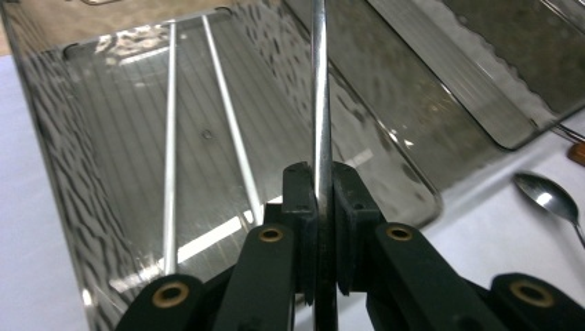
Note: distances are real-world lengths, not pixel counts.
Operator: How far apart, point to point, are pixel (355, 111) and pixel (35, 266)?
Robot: 0.209 m.
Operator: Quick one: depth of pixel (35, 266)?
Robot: 0.174 m.
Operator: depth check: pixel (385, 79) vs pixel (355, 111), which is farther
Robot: Pixel (385, 79).
